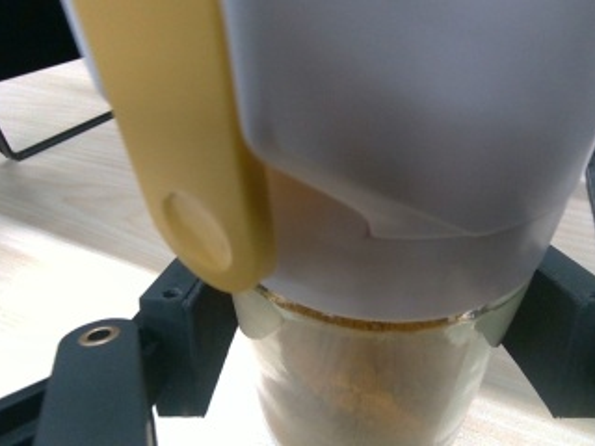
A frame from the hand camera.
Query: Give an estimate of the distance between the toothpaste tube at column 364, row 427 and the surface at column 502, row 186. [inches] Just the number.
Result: no toothpaste tube in view
